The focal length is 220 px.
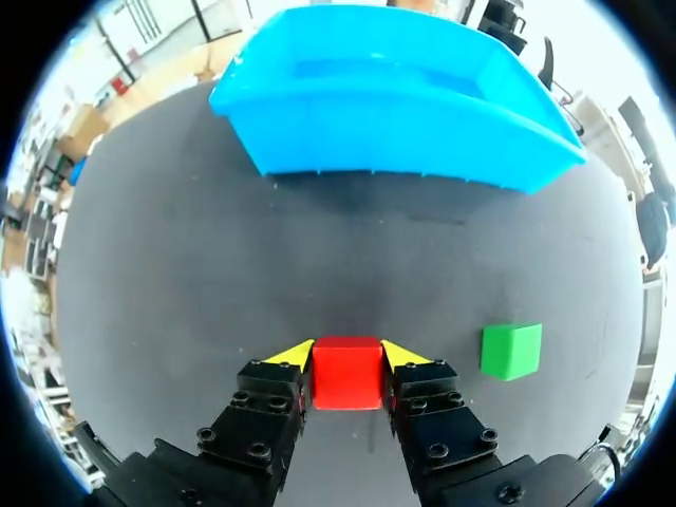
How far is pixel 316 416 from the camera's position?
0.104m

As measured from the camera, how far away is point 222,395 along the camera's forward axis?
0.337ft

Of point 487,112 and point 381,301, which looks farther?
point 381,301

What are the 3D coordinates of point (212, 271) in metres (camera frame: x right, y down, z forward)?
(-0.083, 0.008, 0.119)

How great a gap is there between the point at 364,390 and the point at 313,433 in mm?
59

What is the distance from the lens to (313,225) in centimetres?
12.7

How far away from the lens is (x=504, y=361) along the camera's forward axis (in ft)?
0.301

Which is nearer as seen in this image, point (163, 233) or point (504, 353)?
point (504, 353)

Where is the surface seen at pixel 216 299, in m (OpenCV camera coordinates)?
(-0.079, 0.025, 0.116)

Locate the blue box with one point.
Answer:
(391, 106)

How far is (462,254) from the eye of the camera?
12.7 centimetres

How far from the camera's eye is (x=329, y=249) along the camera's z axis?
0.408 feet

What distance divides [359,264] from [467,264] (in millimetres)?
69

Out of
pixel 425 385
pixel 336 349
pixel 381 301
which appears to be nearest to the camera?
pixel 425 385

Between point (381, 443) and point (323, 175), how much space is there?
0.569 feet

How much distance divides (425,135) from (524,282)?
12.5cm

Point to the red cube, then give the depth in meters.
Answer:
(348,372), 0.084 meters

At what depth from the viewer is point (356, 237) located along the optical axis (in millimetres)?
126

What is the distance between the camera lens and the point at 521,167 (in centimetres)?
10.7
